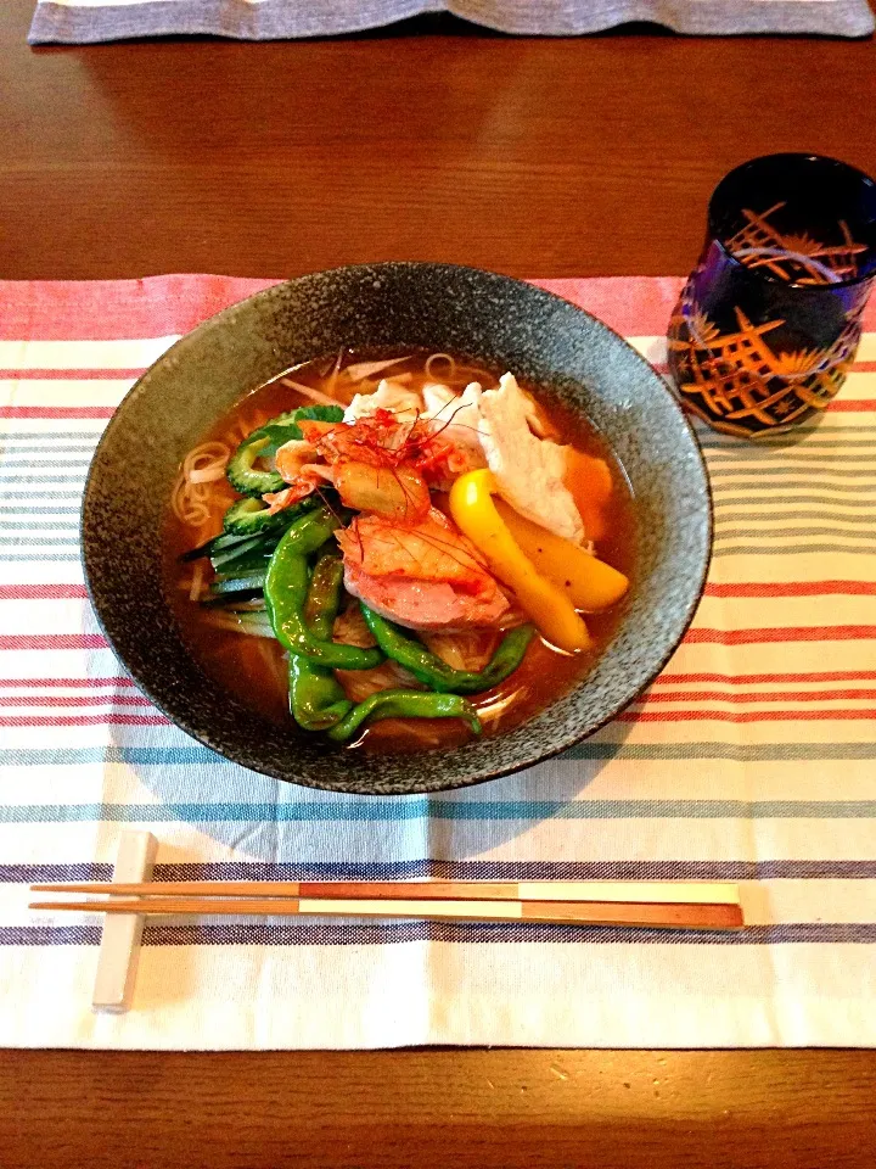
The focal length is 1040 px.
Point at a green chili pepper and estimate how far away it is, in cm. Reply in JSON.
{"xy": [441, 669], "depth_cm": 35.2}
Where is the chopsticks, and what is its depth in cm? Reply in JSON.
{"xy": [425, 900], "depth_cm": 32.4}
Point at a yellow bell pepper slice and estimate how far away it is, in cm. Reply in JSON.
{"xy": [514, 563], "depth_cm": 35.4}
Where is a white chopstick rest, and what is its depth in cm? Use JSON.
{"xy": [123, 929], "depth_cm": 32.1}
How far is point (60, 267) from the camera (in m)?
0.485
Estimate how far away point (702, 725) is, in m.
0.362
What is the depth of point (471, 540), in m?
0.359
